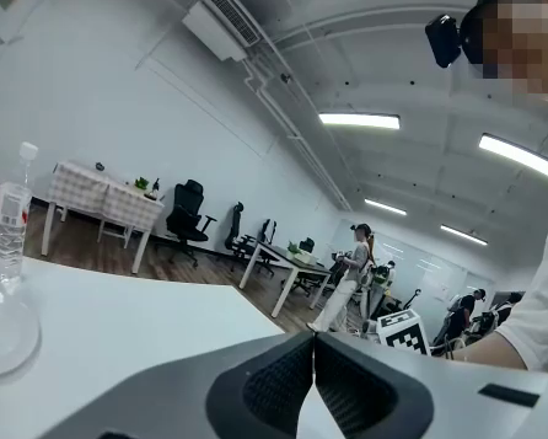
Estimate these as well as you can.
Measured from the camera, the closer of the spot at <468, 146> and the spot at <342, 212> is the spot at <468, 146>.
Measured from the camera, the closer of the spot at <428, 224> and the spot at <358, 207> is the spot at <428, 224>.
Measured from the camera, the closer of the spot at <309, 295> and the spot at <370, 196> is the spot at <309, 295>.
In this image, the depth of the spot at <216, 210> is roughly 336 cm.
